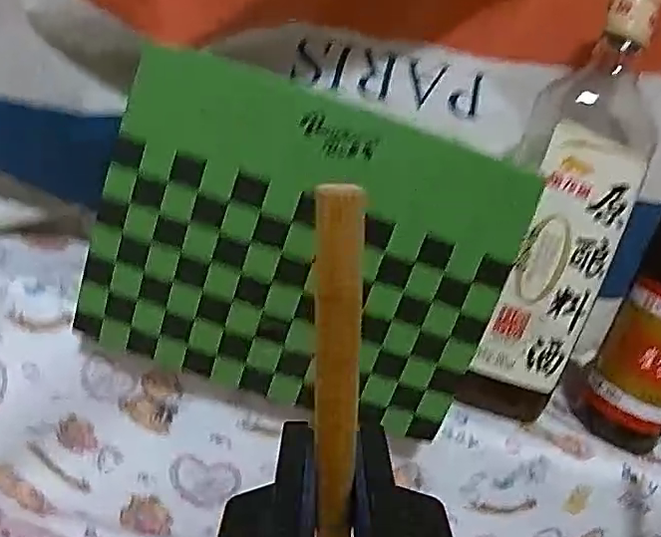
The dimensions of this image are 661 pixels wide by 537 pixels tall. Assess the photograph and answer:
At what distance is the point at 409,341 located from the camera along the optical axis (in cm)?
26.0

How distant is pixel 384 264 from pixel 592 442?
0.19 metres

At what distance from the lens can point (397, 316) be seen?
0.26 m

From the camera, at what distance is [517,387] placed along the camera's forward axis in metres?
0.33

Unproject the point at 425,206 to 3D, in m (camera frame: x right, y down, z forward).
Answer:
(0.038, -0.025, 0.244)

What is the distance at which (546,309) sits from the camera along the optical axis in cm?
31.4

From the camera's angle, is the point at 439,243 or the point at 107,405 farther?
the point at 107,405

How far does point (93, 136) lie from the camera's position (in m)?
0.32

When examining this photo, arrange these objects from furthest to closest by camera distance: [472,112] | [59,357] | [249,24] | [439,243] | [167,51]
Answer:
[472,112] → [249,24] → [59,357] → [439,243] → [167,51]

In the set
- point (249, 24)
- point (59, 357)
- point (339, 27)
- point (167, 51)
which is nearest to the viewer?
point (167, 51)

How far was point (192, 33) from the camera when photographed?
0.30 metres

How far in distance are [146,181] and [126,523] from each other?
19.2 centimetres

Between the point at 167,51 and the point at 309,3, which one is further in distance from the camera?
the point at 309,3

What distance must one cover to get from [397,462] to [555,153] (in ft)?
0.58

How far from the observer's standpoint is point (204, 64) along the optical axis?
22.8 centimetres

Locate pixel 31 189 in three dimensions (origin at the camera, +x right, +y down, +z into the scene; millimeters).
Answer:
(-172, -46, 322)

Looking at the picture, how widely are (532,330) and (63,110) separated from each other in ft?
0.92

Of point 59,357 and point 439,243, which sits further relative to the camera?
point 59,357

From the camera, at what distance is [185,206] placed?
0.796 feet

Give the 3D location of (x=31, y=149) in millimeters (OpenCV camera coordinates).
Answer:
(-164, -66, 304)

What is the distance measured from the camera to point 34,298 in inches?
10.97

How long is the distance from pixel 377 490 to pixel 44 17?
0.947 ft
